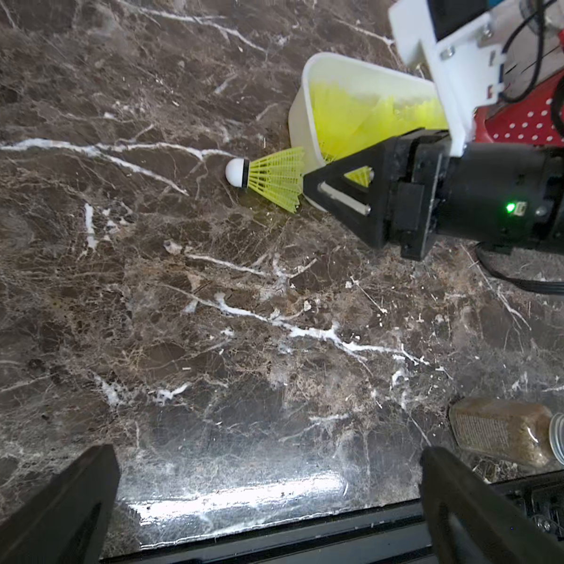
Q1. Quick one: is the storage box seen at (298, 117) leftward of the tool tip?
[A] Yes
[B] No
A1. B

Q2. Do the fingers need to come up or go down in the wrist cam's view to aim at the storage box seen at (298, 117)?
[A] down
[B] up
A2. B

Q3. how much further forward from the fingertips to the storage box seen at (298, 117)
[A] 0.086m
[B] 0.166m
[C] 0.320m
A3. C

